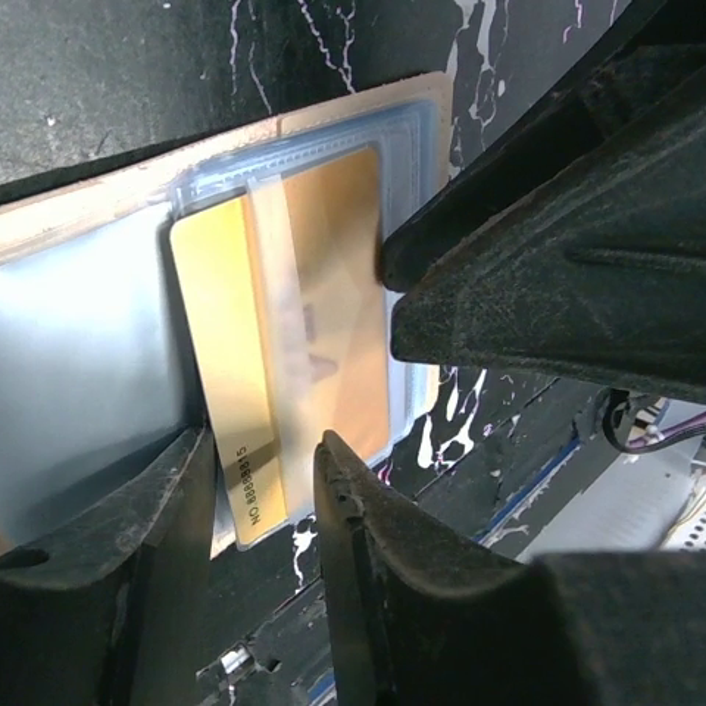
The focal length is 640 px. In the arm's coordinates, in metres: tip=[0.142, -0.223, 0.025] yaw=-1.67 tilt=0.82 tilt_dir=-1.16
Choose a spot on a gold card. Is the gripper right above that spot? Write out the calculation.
Gold card: at (308, 325)
Where the gripper would land: (251, 428)
Offset right in the image ≈ 0.018 m
Offset up in the image ≈ 0.021 m
Image right, in the arm's axes = (cos(yaw), sin(yaw)) = (cos(-1.67), sin(-1.67)) = (-0.099, -0.995)
Image up, in the arm's axes = (-sin(yaw), cos(yaw)) = (0.995, -0.099)
Move = offset right × image right + offset up × image up = 0.018 × (-0.099, -0.995) + 0.021 × (0.995, -0.099) = (0.019, -0.020) m
New position = tip + move = (0.142, -0.223) + (0.019, -0.020) = (0.161, -0.243) m
Distance to move = √(0.019² + (-0.020)²) = 0.028 m
Lined up (within 0.02 m)? 0.028 ≥ 0.02, so no
